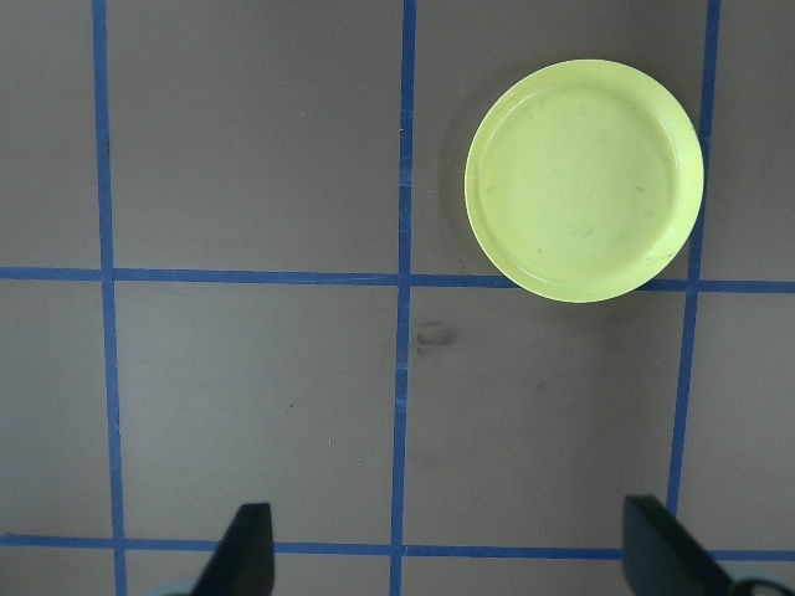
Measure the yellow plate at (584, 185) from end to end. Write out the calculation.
True size ≈ 18.5 cm
Endpoints: (583, 60), (583, 301)
Apparent size = 301 - 60 = 241 px
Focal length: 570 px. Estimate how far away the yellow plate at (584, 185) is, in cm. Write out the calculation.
Distance from the camera = focal length · true size / apparent size = 570 · 18.5 / 241 = 43.8 cm
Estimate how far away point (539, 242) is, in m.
0.466
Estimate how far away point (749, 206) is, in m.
0.465
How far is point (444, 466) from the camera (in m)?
0.496
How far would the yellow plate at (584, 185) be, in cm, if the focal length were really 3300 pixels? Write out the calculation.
Distance from the camera = focal length · true size / apparent size = 3300 · 18.5 / 241 = 253.3 cm
